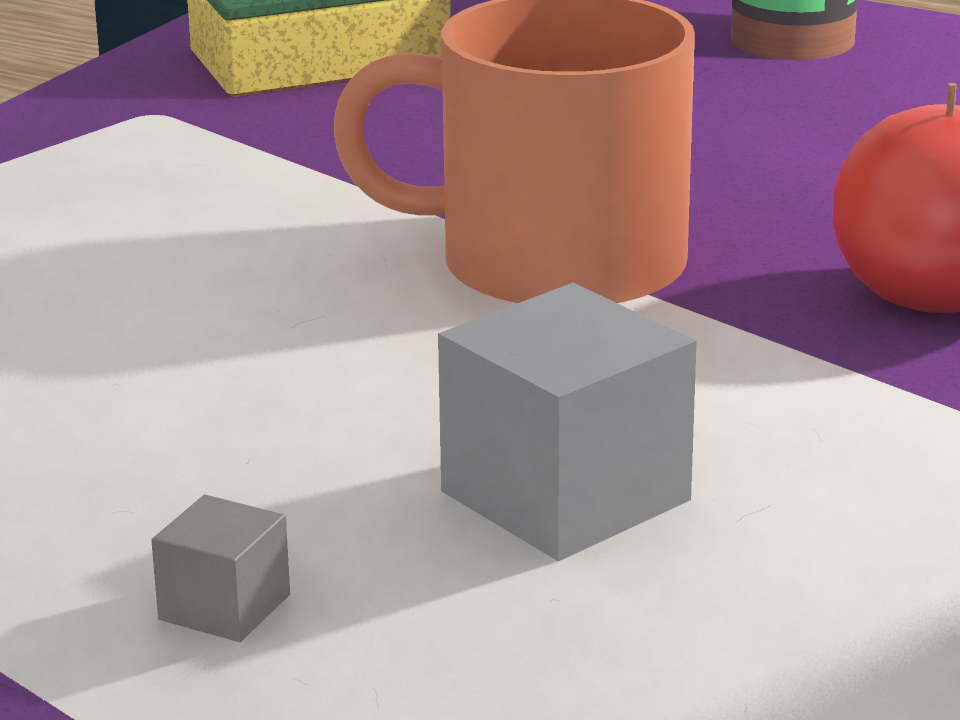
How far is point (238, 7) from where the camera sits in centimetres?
92.5

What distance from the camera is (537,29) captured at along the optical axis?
804 millimetres

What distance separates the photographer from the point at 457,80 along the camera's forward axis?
2.467 feet

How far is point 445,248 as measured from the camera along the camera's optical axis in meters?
0.808

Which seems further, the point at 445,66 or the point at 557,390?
the point at 445,66

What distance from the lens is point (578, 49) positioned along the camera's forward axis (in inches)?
31.80

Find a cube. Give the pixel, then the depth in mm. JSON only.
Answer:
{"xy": [221, 567], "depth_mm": 585}

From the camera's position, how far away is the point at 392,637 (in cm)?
59.5

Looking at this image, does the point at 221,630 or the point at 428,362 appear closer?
the point at 221,630

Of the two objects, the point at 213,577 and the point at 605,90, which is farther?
the point at 605,90

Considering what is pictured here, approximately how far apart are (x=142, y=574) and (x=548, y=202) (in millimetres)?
199

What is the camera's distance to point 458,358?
634mm

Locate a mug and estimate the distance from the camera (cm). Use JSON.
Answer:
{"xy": [549, 145], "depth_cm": 74.0}

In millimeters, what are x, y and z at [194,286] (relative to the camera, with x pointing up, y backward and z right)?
(24, -783, -95)

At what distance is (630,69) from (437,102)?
0.212 m

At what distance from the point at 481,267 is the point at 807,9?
260mm

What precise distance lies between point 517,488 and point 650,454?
1.47 inches

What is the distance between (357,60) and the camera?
0.953 meters

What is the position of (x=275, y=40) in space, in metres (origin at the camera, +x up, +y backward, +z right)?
(0.127, -0.936, -0.081)
